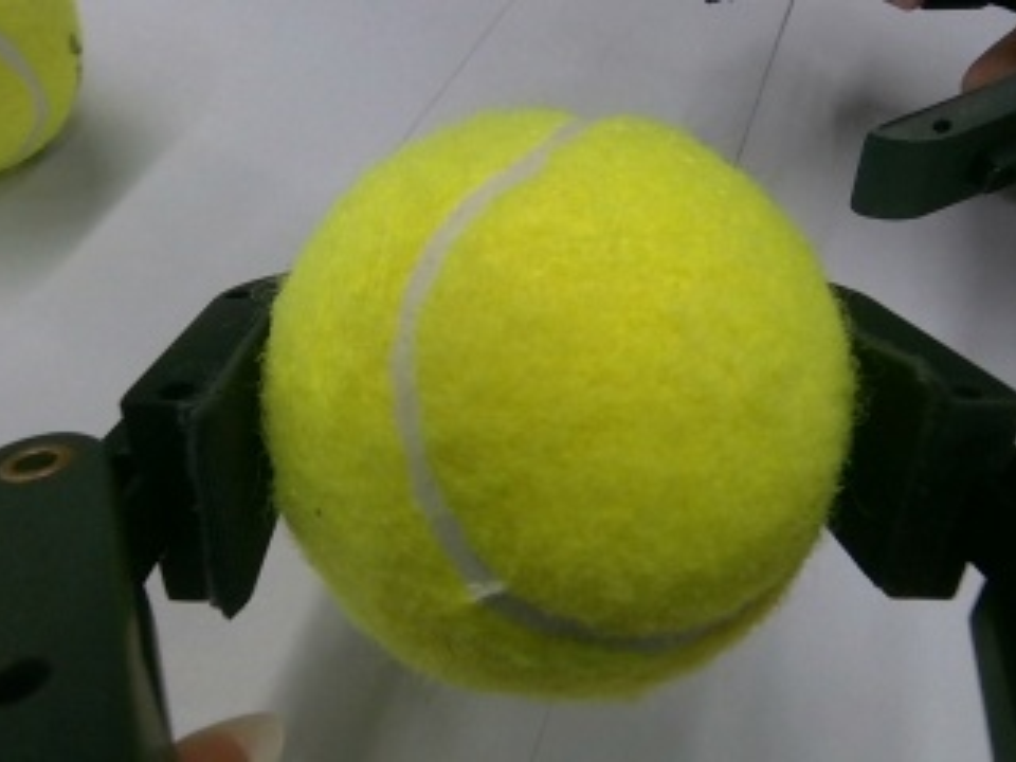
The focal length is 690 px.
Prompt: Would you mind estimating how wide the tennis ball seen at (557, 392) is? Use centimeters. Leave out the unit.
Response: 6.7

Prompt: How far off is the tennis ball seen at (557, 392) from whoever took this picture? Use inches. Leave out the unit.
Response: 2.6

